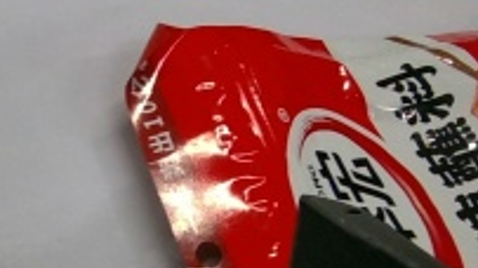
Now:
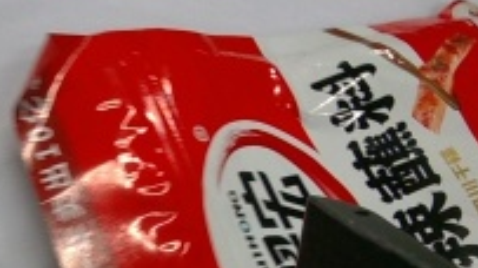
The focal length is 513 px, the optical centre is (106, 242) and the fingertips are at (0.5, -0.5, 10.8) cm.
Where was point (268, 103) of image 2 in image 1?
[338, 96]
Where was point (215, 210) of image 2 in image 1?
[297, 179]
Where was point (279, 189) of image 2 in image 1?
[350, 168]
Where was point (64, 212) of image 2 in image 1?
[169, 172]
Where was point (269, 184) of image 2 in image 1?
[342, 164]
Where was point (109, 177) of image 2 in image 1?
[206, 145]
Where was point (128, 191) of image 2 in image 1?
[223, 157]
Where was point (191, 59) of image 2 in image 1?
[272, 54]
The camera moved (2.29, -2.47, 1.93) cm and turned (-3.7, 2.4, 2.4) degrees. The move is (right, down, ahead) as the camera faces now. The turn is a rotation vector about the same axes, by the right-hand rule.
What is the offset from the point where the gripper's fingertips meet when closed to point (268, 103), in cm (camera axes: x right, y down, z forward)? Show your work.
In image 1: (338, 96)
Lens distortion: small
Corrected for the turn = (338, 96) rotated by (3.7, -2.4, -2.4) degrees = (310, 53)
Shift in y = 53 - 103 = -50 px
Pixels from centre = 53 - 242 = -189 px
Depth = (focal length * move down - pixels from centre * move ahead) / shift = (513 * (-2.47) - (-189) * 1.93) / (-50) = (-1267.11 - (-364.77)) / (-50) = -902.34 / (-50) = 18.0 cm
Right of the camera = (x - centre x) * depth / focal length = (268 - 106) * 18.0 / 513 = 5.7 cm
Down from the camera = (y - centre y) * depth / focal length = (103 - 242) * 18.0 / 513 = -4.9 cm
Offset = (right, down, depth) - fingertips = (5.7, -4.9, 18.0) - (0.5, -0.5, 10.8) = (5.2, -4.4, 7.2) cm
Between the fingers? no
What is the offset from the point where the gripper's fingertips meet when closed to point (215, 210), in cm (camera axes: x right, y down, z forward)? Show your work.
In image 1: (297, 179)
Lens distortion: small
Corrected for the turn = (297, 179) rotated by (3.7, -2.4, -2.4) degrees = (271, 139)
Shift in y = 139 - 210 = -71 px
Pixels from centre = 139 - 242 = -103 px
Depth = (focal length * move down - pixels from centre * move ahead) / shift = (513 * (-2.47) - (-103) * 1.93) / (-71) = (-1267.11 - (-198.79)) / (-71) = -1068.32 / (-71) = 15.0 cm
Right of the camera = (x - centre x) * depth / focal length = (215 - 106) * 15.0 / 513 = 3.2 cm
Down from the camera = (y - centre y) * depth / focal length = (210 - 242) * 15.0 / 513 = -0.9 cm
Offset = (right, down, depth) - fingertips = (3.2, -0.9, 15.0) - (0.5, -0.5, 10.8) = (2.7, -0.4, 4.2) cm
Between the fingers? no
